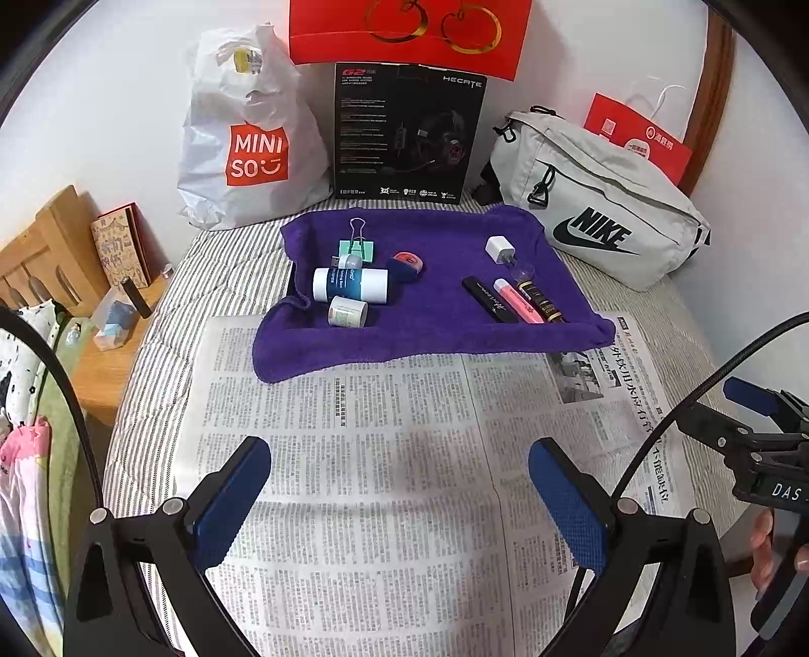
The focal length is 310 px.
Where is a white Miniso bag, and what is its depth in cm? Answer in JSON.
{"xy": [241, 146], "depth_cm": 29.4}
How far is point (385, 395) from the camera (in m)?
0.273
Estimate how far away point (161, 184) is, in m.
0.437
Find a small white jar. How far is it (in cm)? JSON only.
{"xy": [346, 311], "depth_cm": 28.6}
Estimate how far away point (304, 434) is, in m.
0.244
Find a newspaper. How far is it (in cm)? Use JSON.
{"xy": [384, 455], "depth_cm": 23.8}
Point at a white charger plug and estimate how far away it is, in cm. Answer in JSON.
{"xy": [500, 250], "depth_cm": 37.0}
